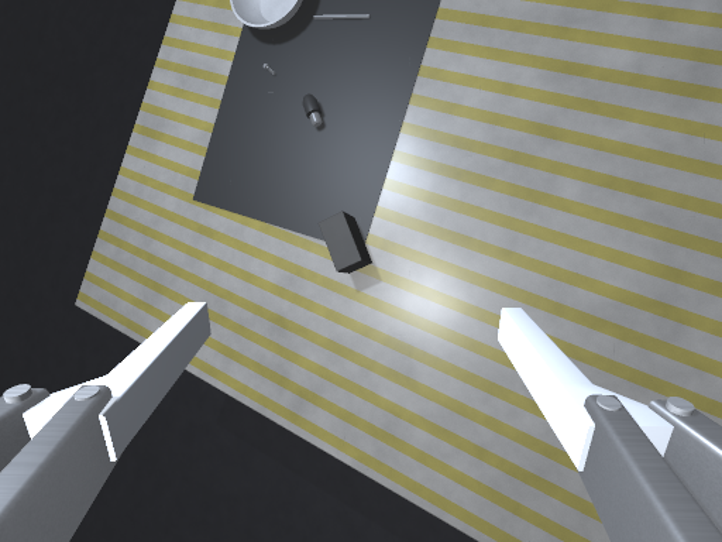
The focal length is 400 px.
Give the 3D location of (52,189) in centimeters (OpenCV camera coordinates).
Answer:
(-137.7, -36.2, 176.7)

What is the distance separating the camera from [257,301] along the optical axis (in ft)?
1.608

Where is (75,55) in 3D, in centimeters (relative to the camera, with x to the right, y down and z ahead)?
(-127.9, -96.3, 177.0)

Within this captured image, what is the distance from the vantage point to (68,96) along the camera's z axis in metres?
1.769

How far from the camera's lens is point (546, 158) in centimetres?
39.4

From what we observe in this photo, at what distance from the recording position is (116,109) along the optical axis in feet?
5.484

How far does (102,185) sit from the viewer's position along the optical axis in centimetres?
167.2

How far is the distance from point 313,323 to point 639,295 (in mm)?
330

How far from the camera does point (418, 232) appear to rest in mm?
431

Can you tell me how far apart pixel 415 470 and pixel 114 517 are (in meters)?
1.701

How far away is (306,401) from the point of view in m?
0.461

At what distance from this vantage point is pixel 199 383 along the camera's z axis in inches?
57.45

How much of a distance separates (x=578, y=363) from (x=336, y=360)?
248 millimetres

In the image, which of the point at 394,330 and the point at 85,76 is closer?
the point at 394,330

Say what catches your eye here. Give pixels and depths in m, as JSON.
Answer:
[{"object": "plug", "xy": [312, 109], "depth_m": 0.459}, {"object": "block", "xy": [344, 243], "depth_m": 0.413}]

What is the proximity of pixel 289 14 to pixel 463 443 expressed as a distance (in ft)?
1.698

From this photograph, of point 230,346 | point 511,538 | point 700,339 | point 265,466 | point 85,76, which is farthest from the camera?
point 85,76

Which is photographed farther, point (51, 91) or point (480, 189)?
point (51, 91)
